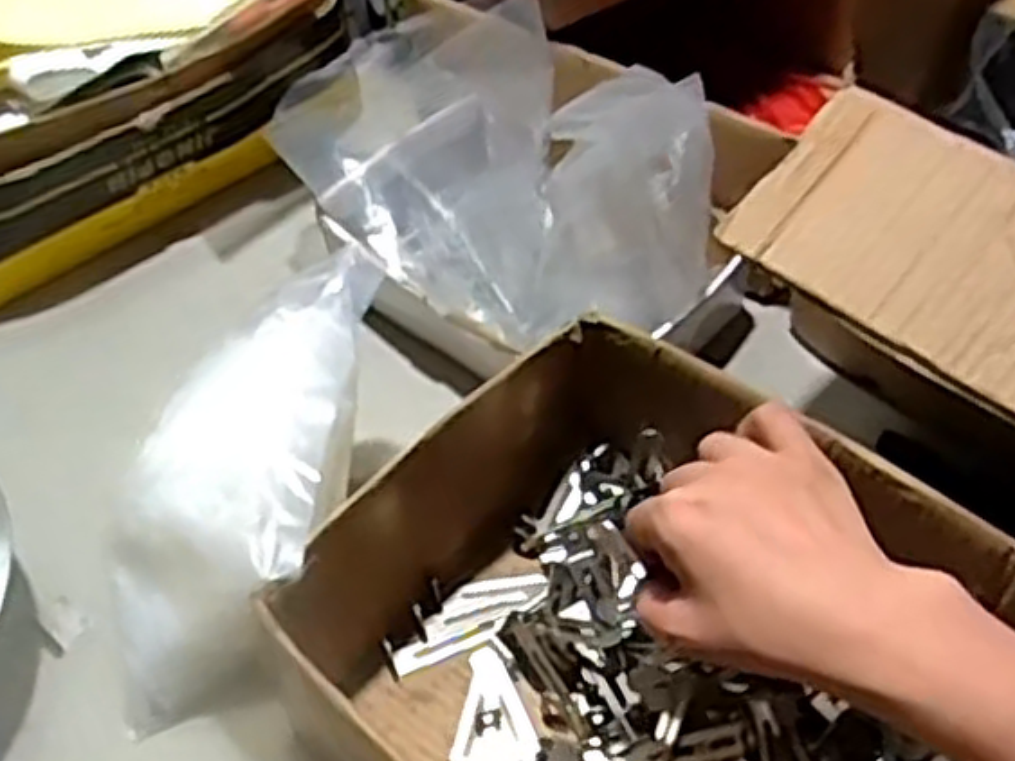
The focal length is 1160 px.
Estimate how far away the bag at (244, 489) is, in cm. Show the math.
Edges: (381, 271), (126, 706)
Actual size ≈ 26.6 cm
Size in the image = √((381 - 126)² + (706 - 271)²) = 504 px
Depth = focal length · actual size / size in the image = 1160 · 26.6 / 504 = 61.2 cm
